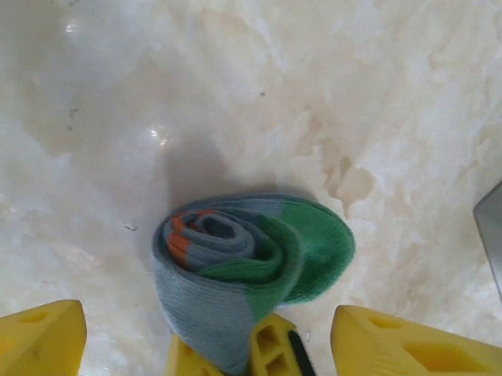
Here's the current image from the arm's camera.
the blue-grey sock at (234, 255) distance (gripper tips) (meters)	0.05
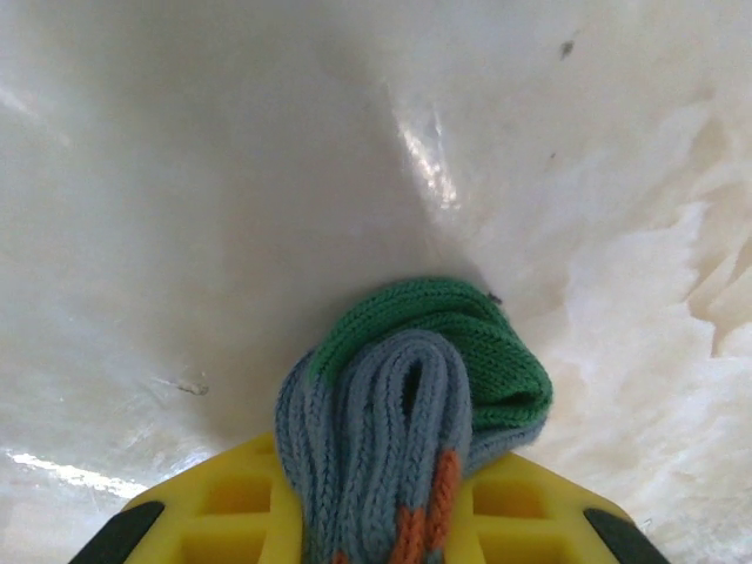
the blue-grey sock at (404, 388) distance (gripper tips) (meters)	0.03
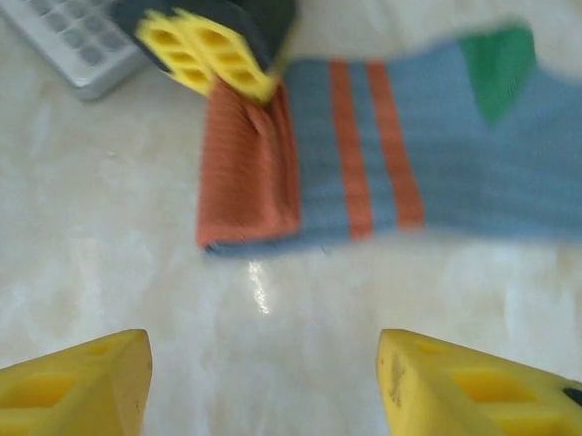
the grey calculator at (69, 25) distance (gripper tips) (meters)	0.18
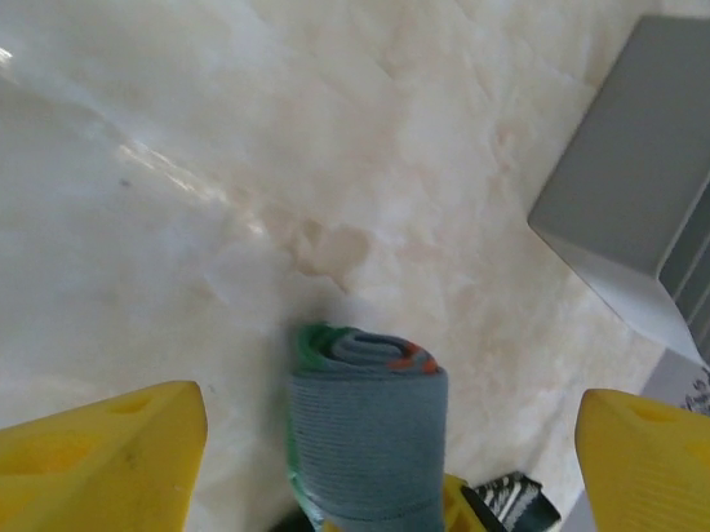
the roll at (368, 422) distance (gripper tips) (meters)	0.08
